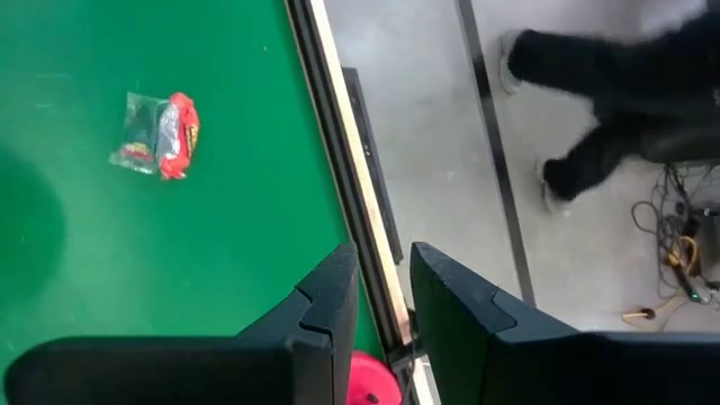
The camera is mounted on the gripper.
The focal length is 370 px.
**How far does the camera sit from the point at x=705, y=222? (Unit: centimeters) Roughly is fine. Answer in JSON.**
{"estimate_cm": 231}

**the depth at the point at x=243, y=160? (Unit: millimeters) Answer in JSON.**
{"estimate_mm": 375}

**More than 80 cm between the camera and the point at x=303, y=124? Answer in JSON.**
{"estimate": false}

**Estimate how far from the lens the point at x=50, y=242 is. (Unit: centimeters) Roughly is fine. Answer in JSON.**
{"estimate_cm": 31}

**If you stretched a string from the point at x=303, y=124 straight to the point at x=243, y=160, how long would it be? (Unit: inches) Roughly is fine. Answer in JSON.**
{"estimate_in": 3}

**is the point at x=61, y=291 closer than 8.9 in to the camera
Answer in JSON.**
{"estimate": false}

